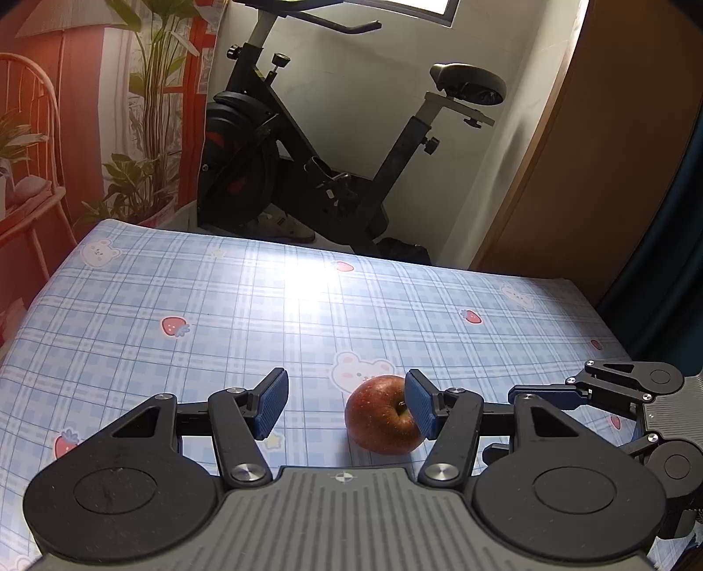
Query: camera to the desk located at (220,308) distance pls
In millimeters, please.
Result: About 317 millimeters from the camera.
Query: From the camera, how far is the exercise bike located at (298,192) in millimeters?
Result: Roughly 1047 millimeters from the viewpoint.
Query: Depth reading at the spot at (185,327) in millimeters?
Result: Depth: 285 millimeters.
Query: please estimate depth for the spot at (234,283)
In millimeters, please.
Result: It's about 350 millimeters away.
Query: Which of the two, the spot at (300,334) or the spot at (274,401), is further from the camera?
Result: The spot at (300,334), it's more distant.
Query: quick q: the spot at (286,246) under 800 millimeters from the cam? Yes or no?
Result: Yes
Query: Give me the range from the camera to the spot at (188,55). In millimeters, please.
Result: Around 632 millimeters.
